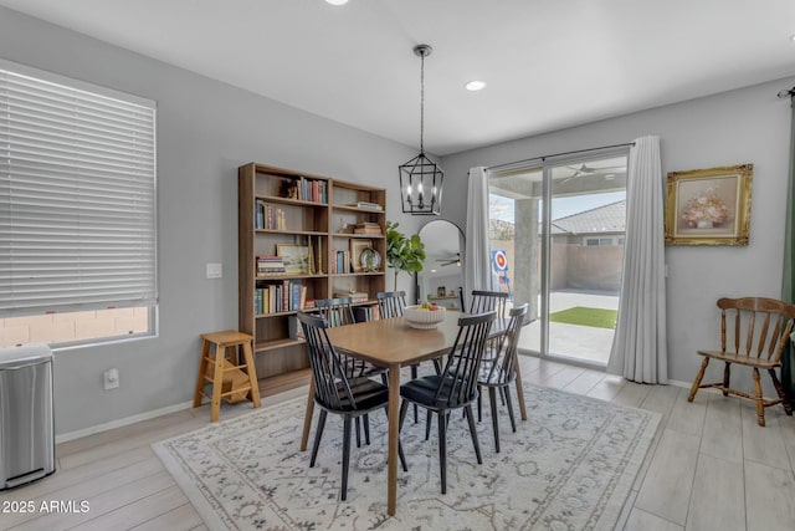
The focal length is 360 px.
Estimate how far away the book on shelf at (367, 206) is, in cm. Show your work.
Edge pixels: (348, 204), (383, 209)
Real span ≈ 40.5 cm
Span in the image = √((383 - 348)² + (209 - 204)²) = 35 px
Distance = focal length × real span / span in the image = 360 × 40.5 / 35 = 416.6 cm
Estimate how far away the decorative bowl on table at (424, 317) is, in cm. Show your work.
Edge pixels: (403, 316), (445, 317)
Real span ≈ 30.9 cm
Span in the image = √((445 - 403)² + (317 - 316)²) = 42 px
Distance = focal length × real span / span in the image = 360 × 30.9 / 42 = 264.9 cm
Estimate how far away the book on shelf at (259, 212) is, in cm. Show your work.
Edge pixels: (259, 199), (259, 229)
Real span ≈ 26.5 cm
Span in the image = 229 - 199 = 30 px
Distance = focal length × real span / span in the image = 360 × 26.5 / 30 = 318.0 cm
